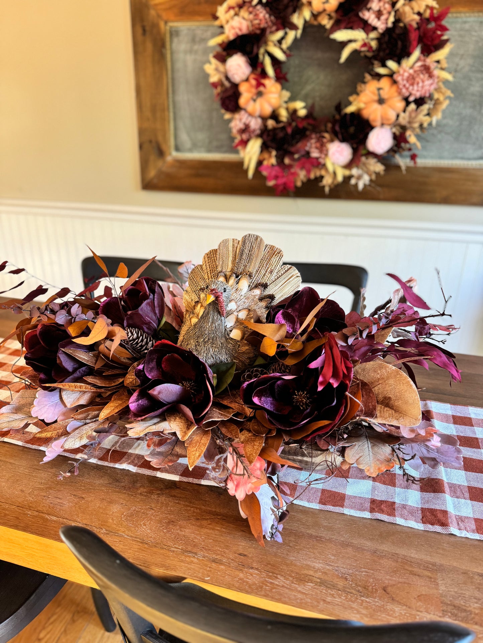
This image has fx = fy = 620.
> Find the distance between the purple velvet flower at (172, 383) and the camera.
0.924m
> In this picture, how far from the camera is the sisal turkey figurine?
0.984m
> how far away is the burgundy velvet magnolia flower at (305, 393) from the camera in this shot
0.896m
> depth of the magnolia leaf at (391, 393)
0.885m
> Measure how far the sisal turkey figurine at (233, 298) and the purple velvet flower at (172, 383) are from each other.
0.169m
> Depth estimate for point (51, 325), please.
1.013m
